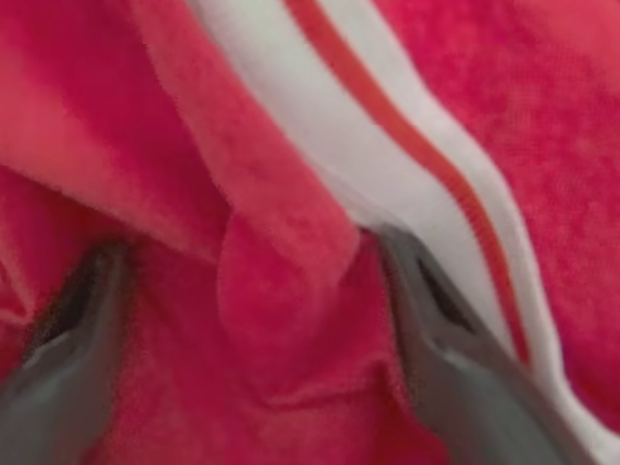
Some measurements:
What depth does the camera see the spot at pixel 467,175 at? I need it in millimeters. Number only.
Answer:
94
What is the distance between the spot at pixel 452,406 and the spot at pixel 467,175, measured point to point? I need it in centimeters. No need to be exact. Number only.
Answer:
3
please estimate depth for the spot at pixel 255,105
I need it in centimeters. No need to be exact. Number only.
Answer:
8
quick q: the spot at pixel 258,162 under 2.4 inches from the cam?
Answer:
No
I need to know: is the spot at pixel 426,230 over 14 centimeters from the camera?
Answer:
No
